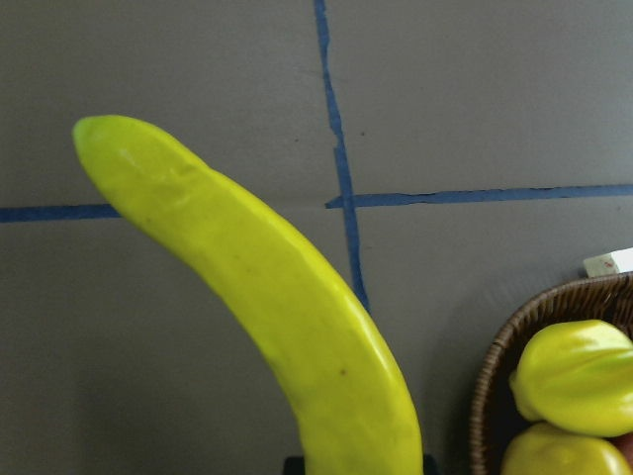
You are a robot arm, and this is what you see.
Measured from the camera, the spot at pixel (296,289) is 14.3 centimetres away.
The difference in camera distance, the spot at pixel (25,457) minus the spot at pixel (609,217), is -12.8 centimetres.
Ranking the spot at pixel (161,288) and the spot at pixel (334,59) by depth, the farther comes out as the spot at pixel (334,59).
